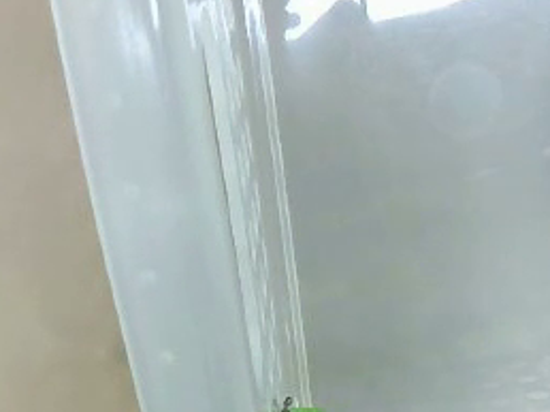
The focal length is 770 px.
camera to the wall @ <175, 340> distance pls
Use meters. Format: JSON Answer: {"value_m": 0.085}
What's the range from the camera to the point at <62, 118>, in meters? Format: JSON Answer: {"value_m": 0.157}
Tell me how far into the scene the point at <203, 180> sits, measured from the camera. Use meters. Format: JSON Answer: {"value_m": 0.083}
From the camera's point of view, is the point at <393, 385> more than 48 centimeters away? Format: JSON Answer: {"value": false}
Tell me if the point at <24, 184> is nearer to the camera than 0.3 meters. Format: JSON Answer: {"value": true}
